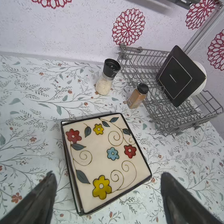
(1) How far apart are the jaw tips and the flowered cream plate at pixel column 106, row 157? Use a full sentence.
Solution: The distance separating the flowered cream plate at pixel column 106, row 157 from the fingertips is 29.4 cm.
